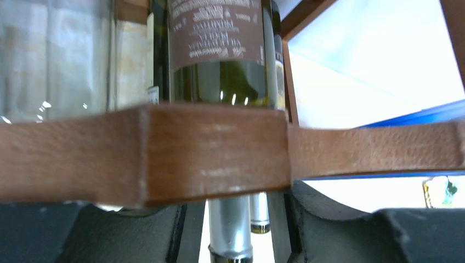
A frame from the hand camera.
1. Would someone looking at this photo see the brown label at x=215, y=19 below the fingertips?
no
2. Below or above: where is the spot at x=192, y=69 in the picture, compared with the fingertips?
above
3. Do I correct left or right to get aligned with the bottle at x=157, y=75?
left
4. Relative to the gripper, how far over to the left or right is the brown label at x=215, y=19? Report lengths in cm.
1.1 cm to the left
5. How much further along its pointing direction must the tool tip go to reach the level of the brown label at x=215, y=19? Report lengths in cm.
approx. 4.7 cm
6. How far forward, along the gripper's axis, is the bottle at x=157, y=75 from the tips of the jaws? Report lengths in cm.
approx. 10.7 cm
